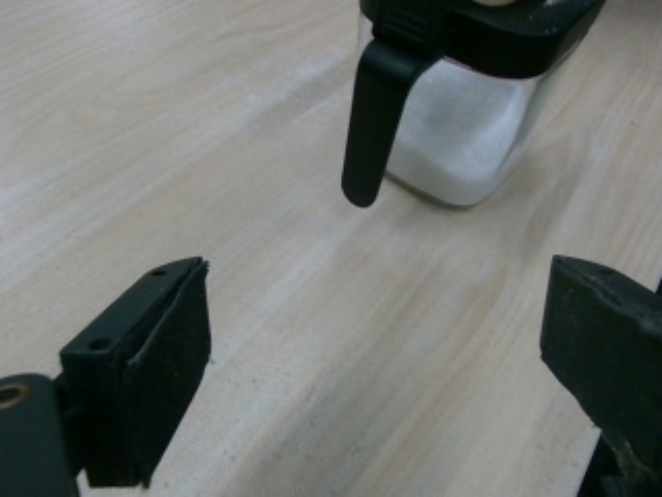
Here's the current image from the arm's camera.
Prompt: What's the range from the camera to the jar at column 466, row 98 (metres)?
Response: 0.163 metres

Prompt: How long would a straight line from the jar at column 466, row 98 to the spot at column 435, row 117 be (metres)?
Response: 0.014 metres

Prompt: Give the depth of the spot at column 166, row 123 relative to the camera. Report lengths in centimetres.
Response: 22.2 centimetres

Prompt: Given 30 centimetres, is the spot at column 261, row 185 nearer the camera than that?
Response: yes

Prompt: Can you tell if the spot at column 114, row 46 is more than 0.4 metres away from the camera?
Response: no

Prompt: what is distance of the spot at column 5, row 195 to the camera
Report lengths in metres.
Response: 0.191 metres

